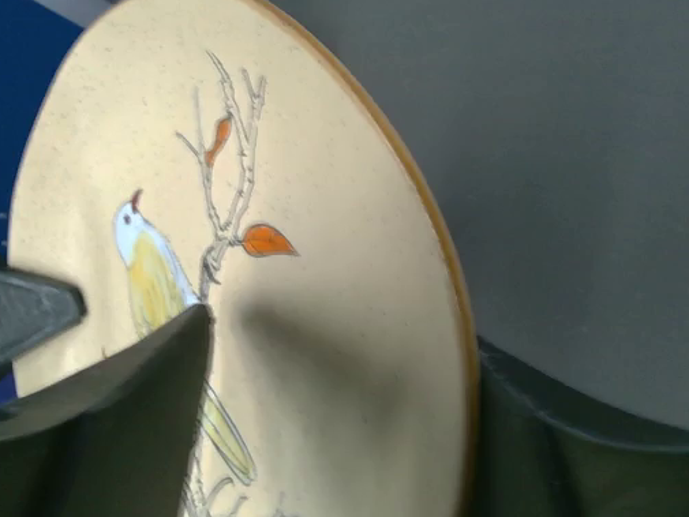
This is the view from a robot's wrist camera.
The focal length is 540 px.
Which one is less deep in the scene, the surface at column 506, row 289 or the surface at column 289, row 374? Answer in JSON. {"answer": "surface at column 289, row 374"}
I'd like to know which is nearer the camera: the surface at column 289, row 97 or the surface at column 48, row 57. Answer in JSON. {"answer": "surface at column 289, row 97"}
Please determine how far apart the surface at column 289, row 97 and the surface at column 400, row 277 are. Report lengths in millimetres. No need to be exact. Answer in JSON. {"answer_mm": 46}
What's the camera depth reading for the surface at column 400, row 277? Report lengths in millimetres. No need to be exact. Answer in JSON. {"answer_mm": 101}
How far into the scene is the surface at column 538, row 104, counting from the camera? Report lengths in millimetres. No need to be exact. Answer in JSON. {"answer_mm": 382}
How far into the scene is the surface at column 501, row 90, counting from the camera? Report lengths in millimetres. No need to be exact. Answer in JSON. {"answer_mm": 400}
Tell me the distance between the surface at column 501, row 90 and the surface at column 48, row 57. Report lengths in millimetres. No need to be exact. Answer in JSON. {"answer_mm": 446}
